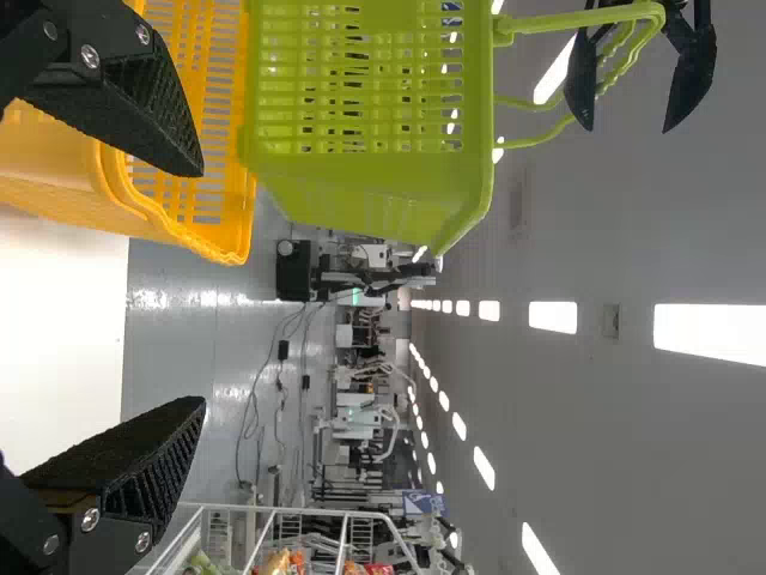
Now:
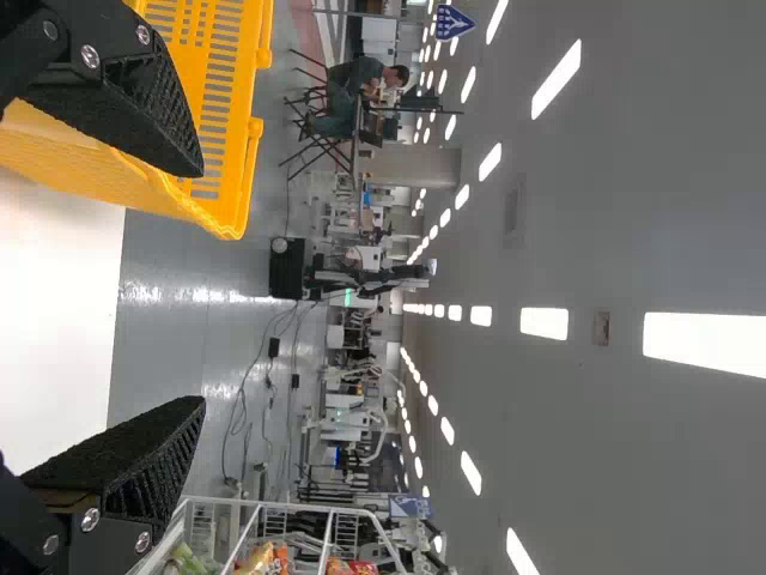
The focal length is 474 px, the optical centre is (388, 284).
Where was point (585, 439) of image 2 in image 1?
[598, 432]
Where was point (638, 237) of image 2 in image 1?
[645, 228]
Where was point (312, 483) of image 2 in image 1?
[326, 482]
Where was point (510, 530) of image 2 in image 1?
[525, 524]
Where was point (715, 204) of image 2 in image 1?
[722, 193]
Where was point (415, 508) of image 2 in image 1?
[430, 505]
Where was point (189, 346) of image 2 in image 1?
[199, 353]
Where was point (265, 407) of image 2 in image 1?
[276, 410]
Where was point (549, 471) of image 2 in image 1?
[563, 465]
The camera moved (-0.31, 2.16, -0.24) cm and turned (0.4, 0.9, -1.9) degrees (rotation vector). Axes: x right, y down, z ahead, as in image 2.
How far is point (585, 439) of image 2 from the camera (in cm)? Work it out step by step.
Same point in image 1: (598, 432)
Lens distortion: small
Without the rotation = (598, 432) rotated by (-0.4, -0.9, 1.9) degrees = (585, 441)
Shift in y = 441 − 439 = 2 px, too small to triangulate
Estimated depth ≈ 360.0 cm
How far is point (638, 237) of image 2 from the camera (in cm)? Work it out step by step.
Same point in image 1: (645, 228)
Lens distortion: small
Without the rotation = (645, 228) rotated by (-0.4, -0.9, 1.9) degrees = (637, 240)
Shift in y = 240 − 237 = 3 px, too small to triangulate
Estimated depth ≈ 310.0 cm
